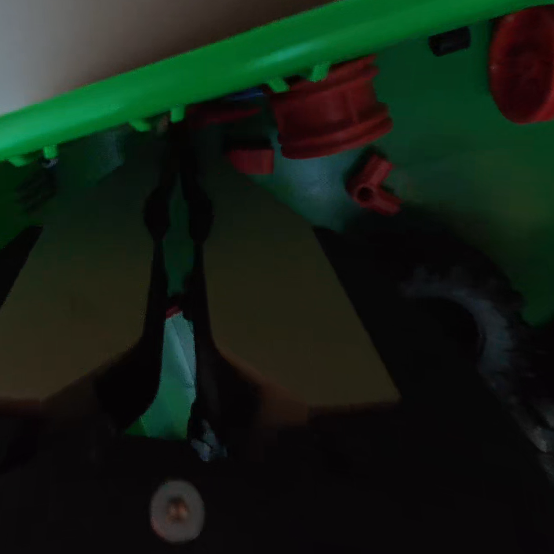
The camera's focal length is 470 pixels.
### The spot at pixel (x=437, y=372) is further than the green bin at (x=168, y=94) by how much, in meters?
0.031 m

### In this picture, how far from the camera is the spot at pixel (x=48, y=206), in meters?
0.144 m

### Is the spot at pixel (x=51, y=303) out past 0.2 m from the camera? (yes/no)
No

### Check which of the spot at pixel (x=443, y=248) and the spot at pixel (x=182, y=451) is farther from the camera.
The spot at pixel (x=443, y=248)

